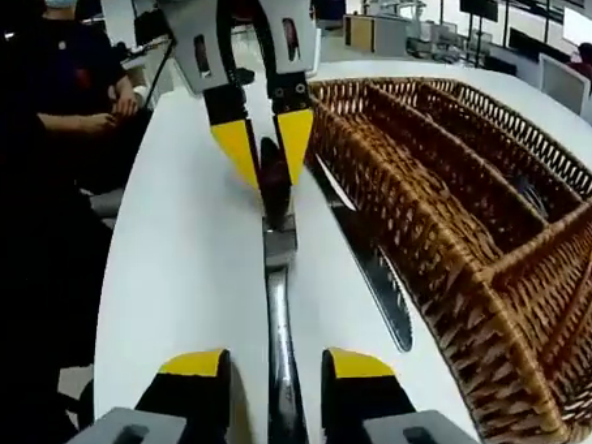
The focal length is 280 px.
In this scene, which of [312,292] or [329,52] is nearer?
[312,292]

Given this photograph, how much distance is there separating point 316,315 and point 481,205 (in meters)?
0.143

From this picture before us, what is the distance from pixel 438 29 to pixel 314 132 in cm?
592.4

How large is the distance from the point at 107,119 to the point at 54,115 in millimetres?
181

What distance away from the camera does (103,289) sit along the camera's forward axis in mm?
157

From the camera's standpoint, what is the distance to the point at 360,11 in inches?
178.78

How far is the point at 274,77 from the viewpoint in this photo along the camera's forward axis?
0.137 m

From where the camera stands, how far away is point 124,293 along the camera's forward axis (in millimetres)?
154

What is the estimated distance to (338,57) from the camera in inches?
152.31

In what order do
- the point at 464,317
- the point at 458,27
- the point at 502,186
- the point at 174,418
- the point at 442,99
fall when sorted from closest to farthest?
the point at 174,418 → the point at 464,317 → the point at 502,186 → the point at 442,99 → the point at 458,27

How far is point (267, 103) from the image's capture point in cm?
36.6

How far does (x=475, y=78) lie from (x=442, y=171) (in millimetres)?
589

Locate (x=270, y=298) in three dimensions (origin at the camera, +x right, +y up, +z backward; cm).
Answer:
(-1.4, -4.2, -14.7)

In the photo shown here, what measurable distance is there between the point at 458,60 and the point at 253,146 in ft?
18.686

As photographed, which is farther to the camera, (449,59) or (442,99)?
(449,59)

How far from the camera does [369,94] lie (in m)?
0.281

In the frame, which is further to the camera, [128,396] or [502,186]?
[502,186]

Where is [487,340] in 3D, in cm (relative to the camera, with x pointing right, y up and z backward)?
(8.0, -4.8, -8.5)

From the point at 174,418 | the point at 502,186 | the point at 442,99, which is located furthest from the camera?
the point at 442,99

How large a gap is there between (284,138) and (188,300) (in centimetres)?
11.2

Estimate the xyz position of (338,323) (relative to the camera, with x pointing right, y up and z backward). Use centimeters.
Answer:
(2.3, -5.4, -13.8)

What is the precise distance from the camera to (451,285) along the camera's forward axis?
108 millimetres

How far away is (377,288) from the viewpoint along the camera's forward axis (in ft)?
0.492
